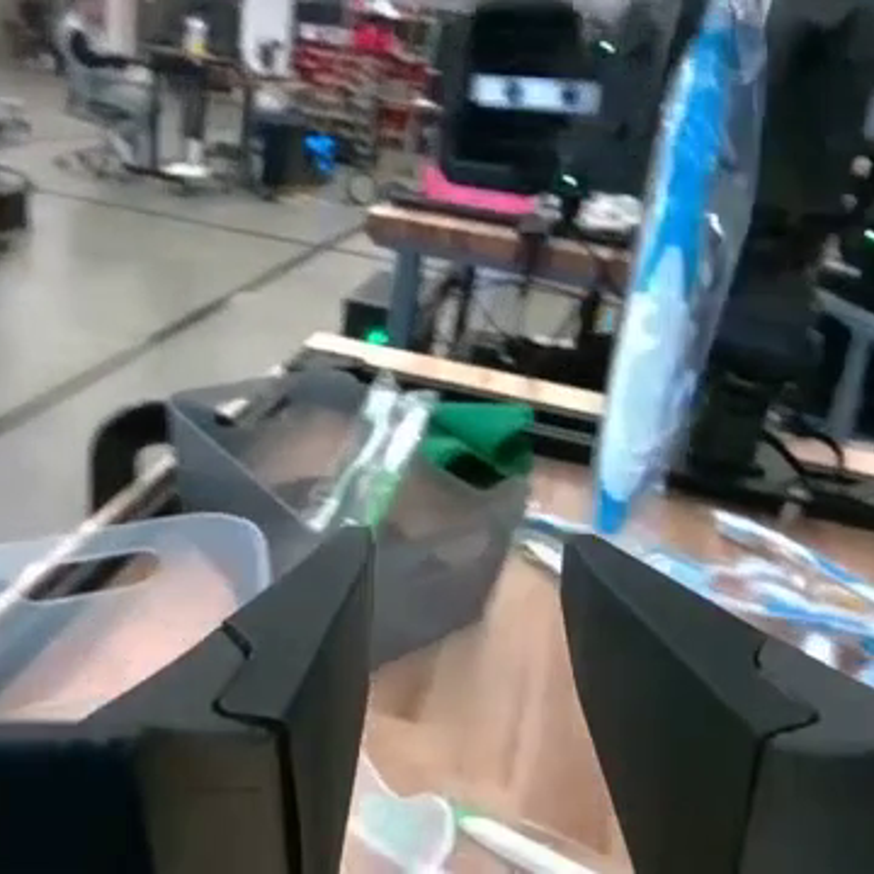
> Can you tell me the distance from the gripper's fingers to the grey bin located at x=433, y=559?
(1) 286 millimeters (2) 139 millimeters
1
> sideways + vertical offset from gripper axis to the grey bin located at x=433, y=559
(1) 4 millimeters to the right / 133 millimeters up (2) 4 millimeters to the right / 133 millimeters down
2
